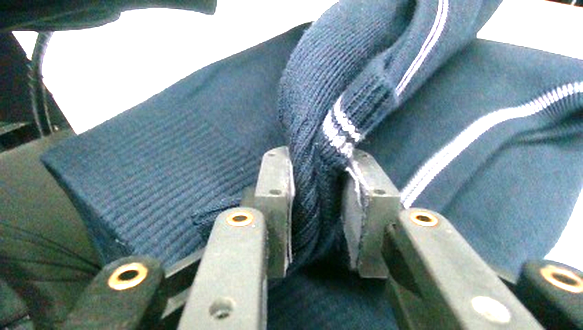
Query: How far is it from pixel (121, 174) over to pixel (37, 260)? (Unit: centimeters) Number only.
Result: 12.9
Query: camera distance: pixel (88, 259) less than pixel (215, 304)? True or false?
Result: False.
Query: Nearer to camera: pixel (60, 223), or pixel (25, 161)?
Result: pixel (60, 223)
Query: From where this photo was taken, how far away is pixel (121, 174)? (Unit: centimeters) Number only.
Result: 15.7
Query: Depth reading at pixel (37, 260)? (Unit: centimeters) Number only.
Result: 21.6
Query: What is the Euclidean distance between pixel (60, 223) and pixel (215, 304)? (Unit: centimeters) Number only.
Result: 25.7
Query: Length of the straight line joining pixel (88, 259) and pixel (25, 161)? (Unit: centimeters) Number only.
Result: 14.4
